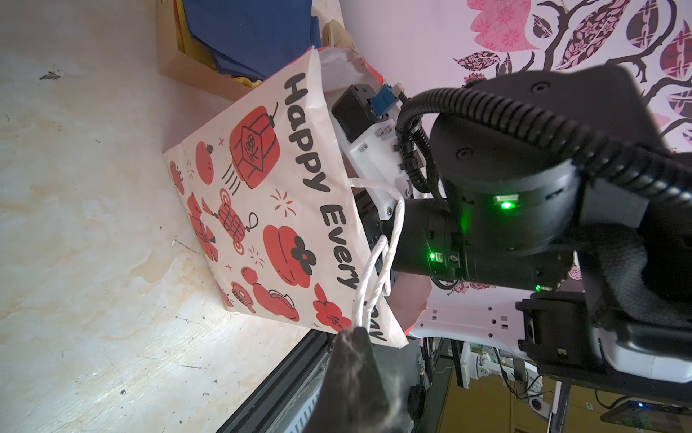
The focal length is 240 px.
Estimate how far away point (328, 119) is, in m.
0.14
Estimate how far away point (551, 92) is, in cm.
9.2
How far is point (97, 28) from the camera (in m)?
0.25
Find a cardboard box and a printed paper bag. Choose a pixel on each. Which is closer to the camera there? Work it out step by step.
Cardboard box: pixel (178, 66), depth ≈ 28.5 cm
Printed paper bag: pixel (258, 172), depth ≈ 17.5 cm
Comparison: 17.5 < 28.5
Closer to the camera: printed paper bag
